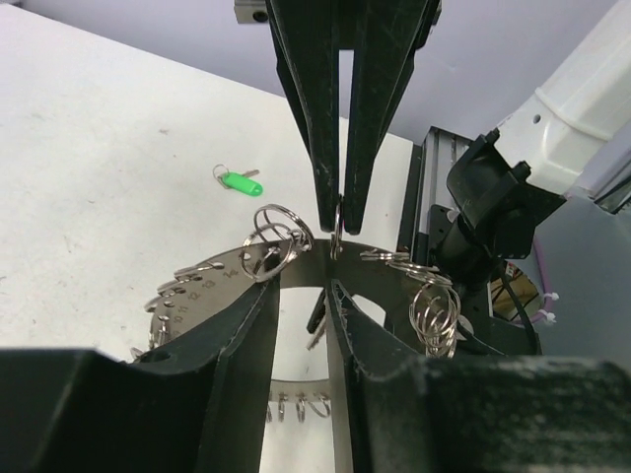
**What's the straight distance from the spot at [218, 315] over to the spot at [114, 109] (mm)? Roughly is fine.**
497 mm.

**Measure how far the spot at [466, 125] and the spot at [162, 251] are from each other. [mm] Roughly is fine.**
510 mm.

**What depth does the camera see the spot at [197, 331] at (mm)? Roughly is fine.**
90 mm.

**Estimate how far the spot at [288, 292] lies from the spot at [197, 331] in the physical scene. [mm] Roughly is fine.**
277 mm.

**Work out how far the spot at [114, 109] is from the camera's viewpoint. [mm] Roughly is fine.**
498 mm.

**What distance separates the spot at [466, 125] from the camera (mm)? Roughly is fine.**
626 mm.

**Estimate the camera's range to the spot at [162, 251]. [mm] Roughly is fine.**
365 mm.

